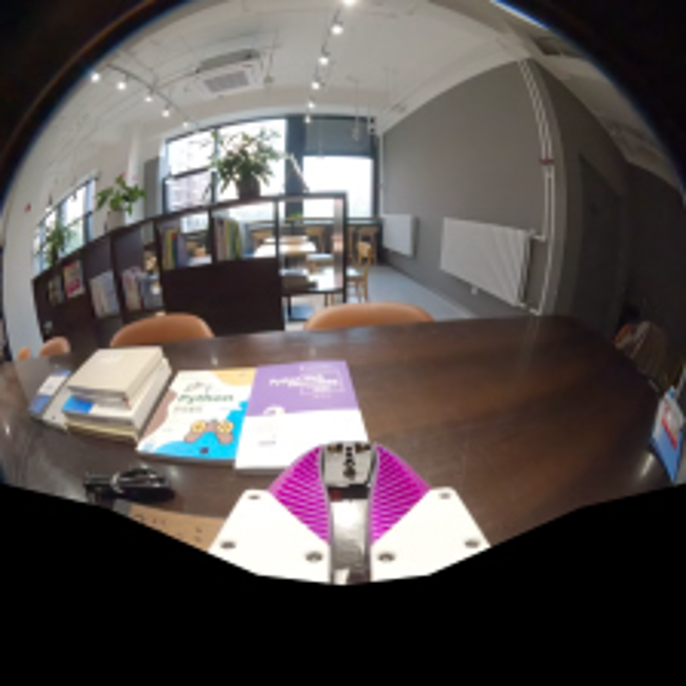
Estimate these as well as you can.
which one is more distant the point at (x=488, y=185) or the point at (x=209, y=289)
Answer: The point at (x=488, y=185)
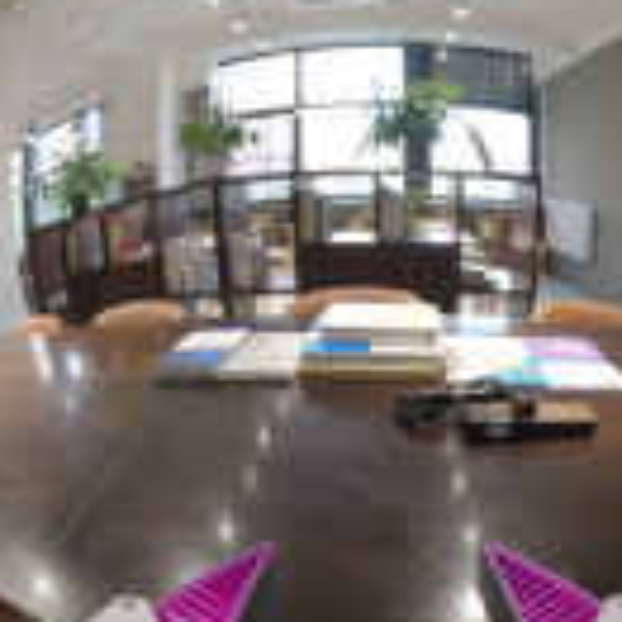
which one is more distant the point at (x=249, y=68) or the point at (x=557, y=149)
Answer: The point at (x=249, y=68)
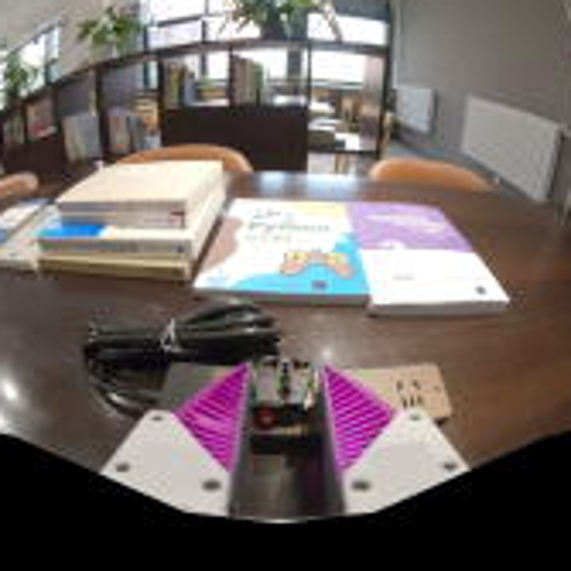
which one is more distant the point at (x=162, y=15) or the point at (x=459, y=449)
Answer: The point at (x=162, y=15)
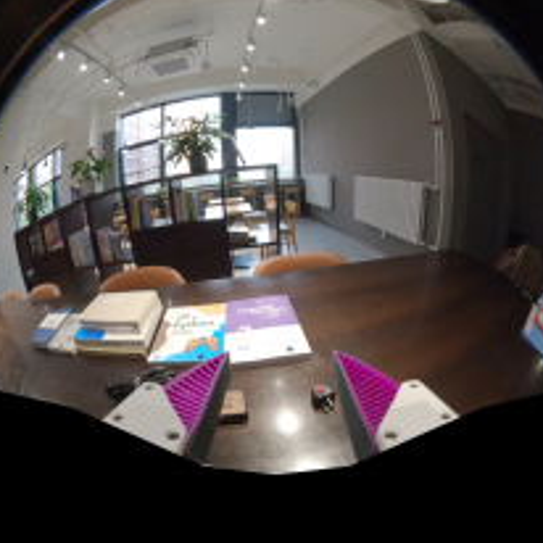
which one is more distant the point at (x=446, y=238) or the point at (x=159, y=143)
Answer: The point at (x=159, y=143)
